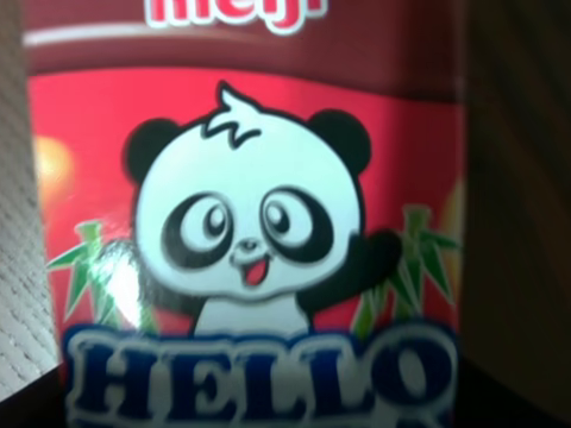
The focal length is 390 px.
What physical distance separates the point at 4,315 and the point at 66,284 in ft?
0.22

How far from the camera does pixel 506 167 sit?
9.7cm

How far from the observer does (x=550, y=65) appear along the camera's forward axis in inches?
3.69

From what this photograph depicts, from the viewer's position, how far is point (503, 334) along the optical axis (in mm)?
104

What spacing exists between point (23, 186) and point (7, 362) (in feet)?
0.17

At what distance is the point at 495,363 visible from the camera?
105 millimetres

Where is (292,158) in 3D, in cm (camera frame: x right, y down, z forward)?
(0.1, -0.8, 5.5)

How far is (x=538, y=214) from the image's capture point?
0.10 m

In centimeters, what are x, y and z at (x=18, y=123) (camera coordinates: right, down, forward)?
(-6.8, -2.3, 9.4)

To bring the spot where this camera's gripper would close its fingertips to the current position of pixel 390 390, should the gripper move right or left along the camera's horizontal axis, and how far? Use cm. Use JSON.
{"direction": "right", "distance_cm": 2.0}

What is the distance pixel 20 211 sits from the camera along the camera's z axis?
0.319ft

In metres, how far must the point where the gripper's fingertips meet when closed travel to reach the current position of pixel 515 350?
0.07

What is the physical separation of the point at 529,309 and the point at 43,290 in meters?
0.13

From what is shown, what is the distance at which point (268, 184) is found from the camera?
0.06m

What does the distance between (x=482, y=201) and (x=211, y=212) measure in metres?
0.07

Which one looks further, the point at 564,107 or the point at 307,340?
the point at 564,107

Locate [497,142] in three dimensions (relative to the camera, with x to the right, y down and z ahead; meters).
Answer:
(0.052, -0.018, 0.096)

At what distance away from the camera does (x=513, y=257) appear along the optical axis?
101 mm

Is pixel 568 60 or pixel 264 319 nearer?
pixel 264 319

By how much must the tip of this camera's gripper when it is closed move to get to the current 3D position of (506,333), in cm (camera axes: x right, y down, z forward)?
(6.4, -0.2, 0.9)

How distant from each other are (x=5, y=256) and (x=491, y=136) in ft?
0.42

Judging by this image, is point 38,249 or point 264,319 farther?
point 38,249

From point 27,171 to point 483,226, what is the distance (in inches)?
4.61

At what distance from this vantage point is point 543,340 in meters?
0.10
